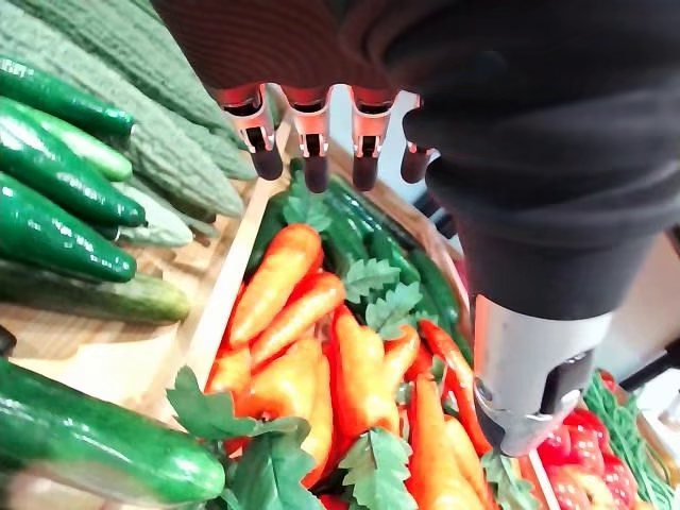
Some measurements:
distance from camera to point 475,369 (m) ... 0.091
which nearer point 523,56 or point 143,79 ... point 523,56
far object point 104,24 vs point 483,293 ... point 104,24
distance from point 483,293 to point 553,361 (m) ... 0.022
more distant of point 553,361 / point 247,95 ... point 247,95
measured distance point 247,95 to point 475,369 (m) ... 0.108
